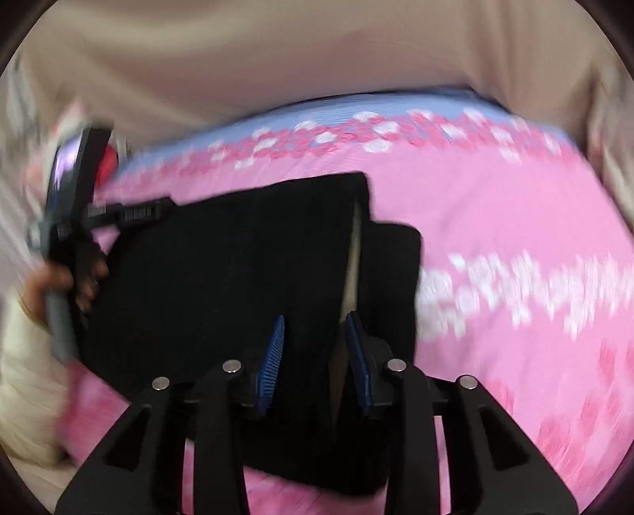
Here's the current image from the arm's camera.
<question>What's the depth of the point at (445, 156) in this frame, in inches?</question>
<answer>Its depth is about 9.7 inches.</answer>
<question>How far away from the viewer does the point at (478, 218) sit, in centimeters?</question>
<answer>The depth is 18.0 centimeters.</answer>
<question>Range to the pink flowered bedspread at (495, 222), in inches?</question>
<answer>6.8 inches or so.</answer>
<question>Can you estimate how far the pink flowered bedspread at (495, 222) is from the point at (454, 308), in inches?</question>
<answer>Close to 3.9 inches.</answer>
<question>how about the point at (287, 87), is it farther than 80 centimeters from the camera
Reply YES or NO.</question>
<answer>NO.</answer>
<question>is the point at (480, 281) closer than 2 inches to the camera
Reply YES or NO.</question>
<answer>NO.</answer>
